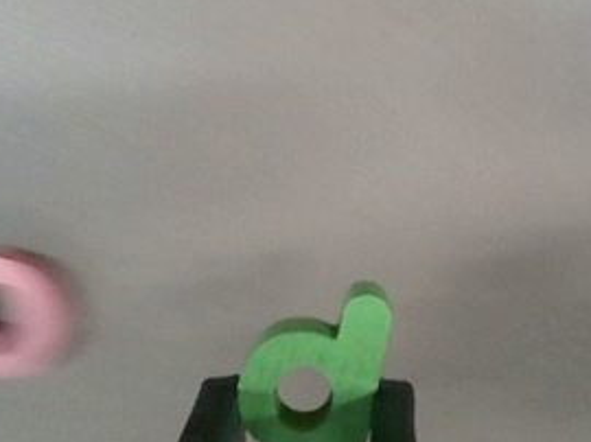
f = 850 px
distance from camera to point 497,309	20.7 cm
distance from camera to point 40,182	21.6 cm
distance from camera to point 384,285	21.0 cm
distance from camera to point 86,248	21.8 cm
